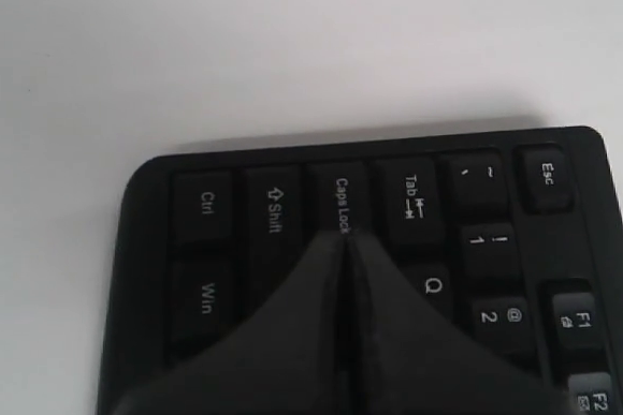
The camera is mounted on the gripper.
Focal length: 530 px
Operator: Across and up/down, how far is the keyboard at <205, 205> from where the TCP is pointing?
[a] right 0.037 metres, up 0.010 metres [b] left 0.037 metres, up 0.010 metres
Robot: b
Operator: How far past the fingertips, in the pointing direction, is the keyboard at <205, 205>?
[a] 0.014 metres [b] 0.027 metres
Robot: b
